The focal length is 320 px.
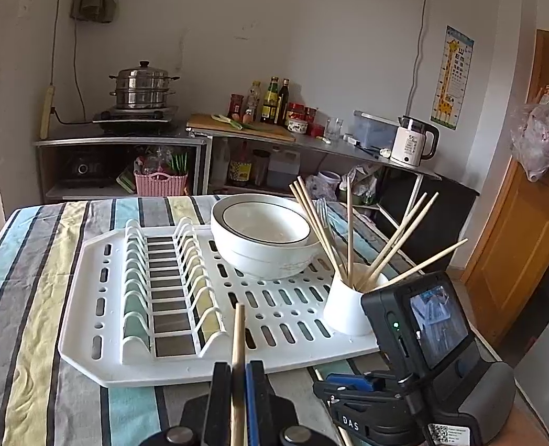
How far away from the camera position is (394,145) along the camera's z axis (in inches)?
57.76

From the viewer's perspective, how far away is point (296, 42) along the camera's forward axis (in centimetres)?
152.0

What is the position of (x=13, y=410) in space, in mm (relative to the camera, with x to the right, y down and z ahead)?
(-227, 153, 175)

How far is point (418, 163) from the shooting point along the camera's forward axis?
4.694 ft

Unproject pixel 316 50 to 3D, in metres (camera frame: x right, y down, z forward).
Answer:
(0.243, -0.937, 1.550)

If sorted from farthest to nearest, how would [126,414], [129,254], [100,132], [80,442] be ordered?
[100,132] → [129,254] → [126,414] → [80,442]

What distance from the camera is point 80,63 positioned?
1.314 meters

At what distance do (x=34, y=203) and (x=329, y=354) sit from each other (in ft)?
4.456

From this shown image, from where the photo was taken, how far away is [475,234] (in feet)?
6.487

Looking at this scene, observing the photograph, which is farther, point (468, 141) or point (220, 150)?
point (468, 141)

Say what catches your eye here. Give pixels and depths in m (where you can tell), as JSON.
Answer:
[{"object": "white drying rack", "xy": [95, 347], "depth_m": 0.259}, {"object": "chopstick", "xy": [237, 331]}]

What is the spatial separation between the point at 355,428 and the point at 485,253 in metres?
2.214

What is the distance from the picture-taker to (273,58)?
1541 millimetres

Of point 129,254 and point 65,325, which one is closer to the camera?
point 65,325

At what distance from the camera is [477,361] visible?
0.592 ft

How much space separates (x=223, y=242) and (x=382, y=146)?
4.722ft

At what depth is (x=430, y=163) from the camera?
193.5 cm

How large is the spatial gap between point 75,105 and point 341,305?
1.630 m
